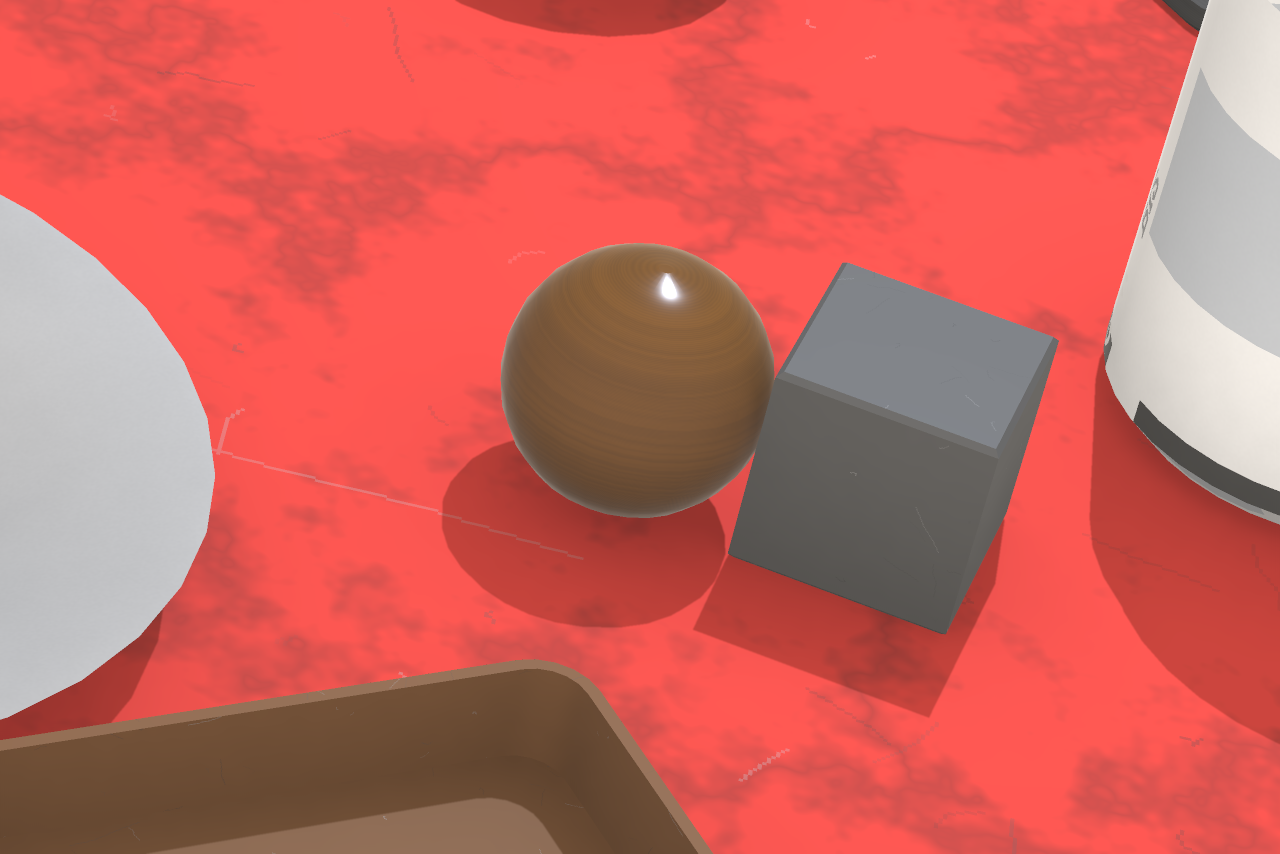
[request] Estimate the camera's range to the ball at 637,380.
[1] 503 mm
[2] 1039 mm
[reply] 2
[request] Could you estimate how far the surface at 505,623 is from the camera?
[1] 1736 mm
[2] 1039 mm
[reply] 2
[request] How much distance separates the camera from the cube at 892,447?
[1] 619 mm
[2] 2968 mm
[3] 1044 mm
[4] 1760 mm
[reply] 3
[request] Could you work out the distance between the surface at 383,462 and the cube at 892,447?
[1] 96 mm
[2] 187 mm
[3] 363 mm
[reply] 1
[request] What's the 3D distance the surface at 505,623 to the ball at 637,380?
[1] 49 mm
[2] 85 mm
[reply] 1
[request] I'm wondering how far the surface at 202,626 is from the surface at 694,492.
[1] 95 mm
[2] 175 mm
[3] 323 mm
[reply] 1
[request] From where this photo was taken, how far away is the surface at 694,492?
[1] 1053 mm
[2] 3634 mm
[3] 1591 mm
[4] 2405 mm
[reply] 1
